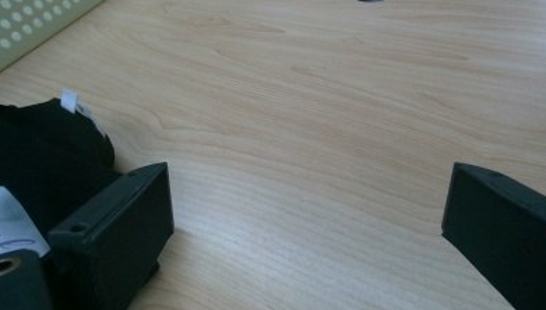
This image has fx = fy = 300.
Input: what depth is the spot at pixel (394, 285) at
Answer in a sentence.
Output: The distance from the camera to the spot at pixel (394, 285) is 164 millimetres.
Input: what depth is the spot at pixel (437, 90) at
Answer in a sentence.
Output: The distance from the camera to the spot at pixel (437, 90) is 243 millimetres.
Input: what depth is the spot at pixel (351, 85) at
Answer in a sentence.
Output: The distance from the camera to the spot at pixel (351, 85) is 260 millimetres.
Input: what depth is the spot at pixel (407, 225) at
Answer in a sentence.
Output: The distance from the camera to the spot at pixel (407, 225) is 182 millimetres.
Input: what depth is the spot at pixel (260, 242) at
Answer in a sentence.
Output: The distance from the camera to the spot at pixel (260, 242) is 190 millimetres.
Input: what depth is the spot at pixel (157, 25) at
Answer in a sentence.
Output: The distance from the camera to the spot at pixel (157, 25) is 374 millimetres.
